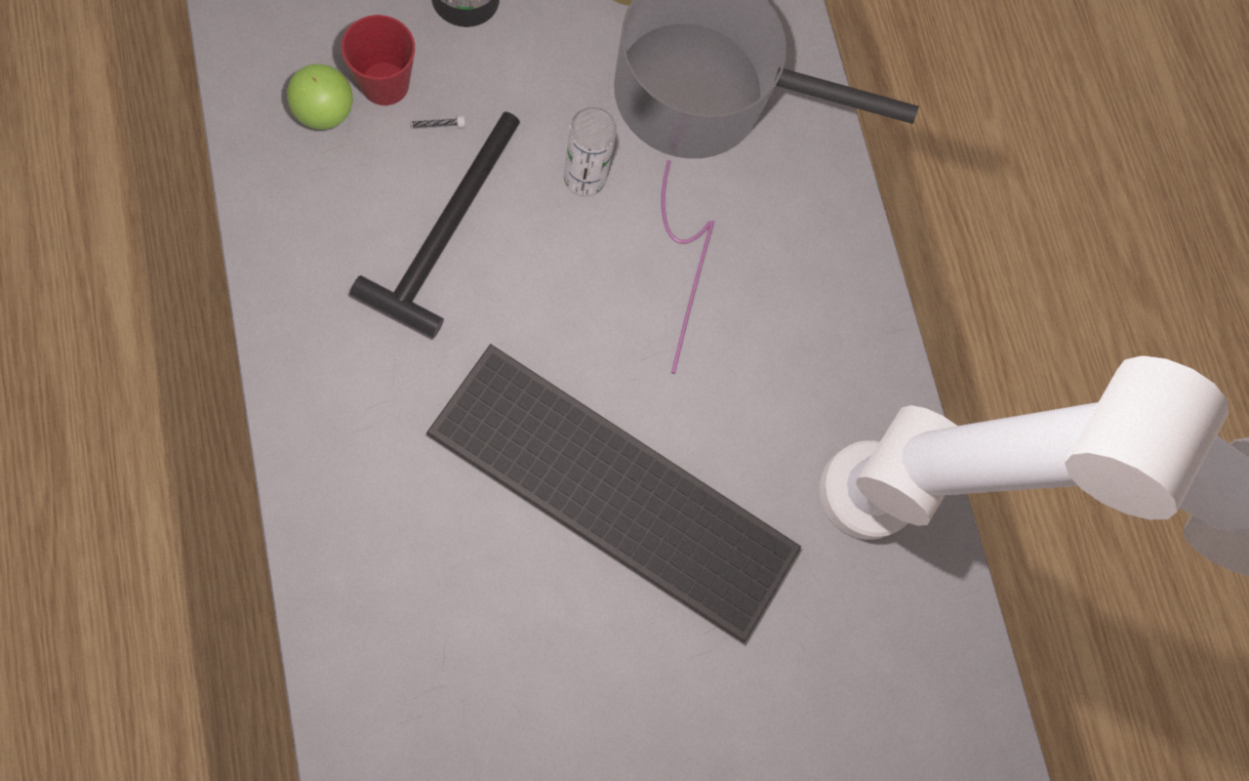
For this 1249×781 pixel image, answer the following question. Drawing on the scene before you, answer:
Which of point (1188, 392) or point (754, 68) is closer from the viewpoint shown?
point (1188, 392)

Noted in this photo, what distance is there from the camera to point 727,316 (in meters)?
1.410

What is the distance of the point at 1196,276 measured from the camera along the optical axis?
2.317 m

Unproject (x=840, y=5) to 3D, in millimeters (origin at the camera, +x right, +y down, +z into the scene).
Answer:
(448, -798, 2387)

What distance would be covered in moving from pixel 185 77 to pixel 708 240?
1.269 metres

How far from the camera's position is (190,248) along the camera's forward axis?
6.882 ft

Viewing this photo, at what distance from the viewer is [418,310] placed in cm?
134.1

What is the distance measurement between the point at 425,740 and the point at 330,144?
0.714m

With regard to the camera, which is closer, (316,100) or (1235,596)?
(316,100)

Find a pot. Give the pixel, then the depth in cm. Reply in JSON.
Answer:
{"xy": [713, 74], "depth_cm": 149.0}

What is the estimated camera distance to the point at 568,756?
1.258 meters

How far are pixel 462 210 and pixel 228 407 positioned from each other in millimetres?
856

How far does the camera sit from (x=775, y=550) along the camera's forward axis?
4.348 feet

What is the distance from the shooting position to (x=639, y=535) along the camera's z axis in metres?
1.312

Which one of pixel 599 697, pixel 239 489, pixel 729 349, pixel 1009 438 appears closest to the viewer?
pixel 1009 438

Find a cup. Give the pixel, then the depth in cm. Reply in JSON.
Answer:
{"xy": [380, 58], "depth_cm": 143.2}

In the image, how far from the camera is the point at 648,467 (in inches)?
52.62

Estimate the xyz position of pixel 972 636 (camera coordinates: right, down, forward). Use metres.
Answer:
(0.406, 0.286, 1.343)

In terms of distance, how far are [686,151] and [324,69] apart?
44.7cm
